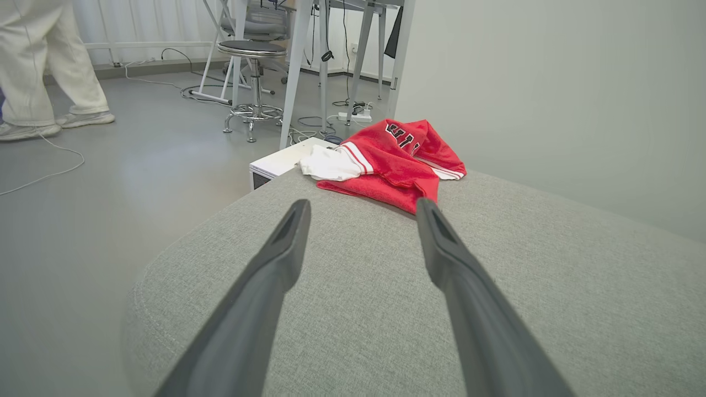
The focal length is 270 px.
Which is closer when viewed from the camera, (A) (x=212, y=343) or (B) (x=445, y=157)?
(A) (x=212, y=343)

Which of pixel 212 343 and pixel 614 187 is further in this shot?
pixel 614 187

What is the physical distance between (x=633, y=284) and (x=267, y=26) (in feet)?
8.445

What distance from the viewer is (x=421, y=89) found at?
76.2 cm

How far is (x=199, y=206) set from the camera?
0.954 metres

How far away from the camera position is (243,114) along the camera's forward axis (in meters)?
1.495

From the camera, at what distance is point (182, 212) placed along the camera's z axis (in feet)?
3.021

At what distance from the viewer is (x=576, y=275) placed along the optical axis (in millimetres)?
290

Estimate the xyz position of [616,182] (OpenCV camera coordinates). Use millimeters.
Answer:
(618, -14, 602)

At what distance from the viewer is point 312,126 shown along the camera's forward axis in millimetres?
1708

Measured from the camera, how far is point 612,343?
0.226 m

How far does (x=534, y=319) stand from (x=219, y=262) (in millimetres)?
320

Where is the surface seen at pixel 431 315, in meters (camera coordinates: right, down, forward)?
(0.074, 0.116, 0.246)

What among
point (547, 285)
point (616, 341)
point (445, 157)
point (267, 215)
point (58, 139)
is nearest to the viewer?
point (616, 341)

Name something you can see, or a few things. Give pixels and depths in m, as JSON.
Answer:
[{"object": "stool", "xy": [252, 48], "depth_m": 1.212}, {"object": "garment", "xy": [386, 160], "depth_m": 0.400}]

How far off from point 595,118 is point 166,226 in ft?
3.949

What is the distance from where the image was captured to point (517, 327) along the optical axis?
57 millimetres

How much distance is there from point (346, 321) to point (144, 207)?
99.1 cm
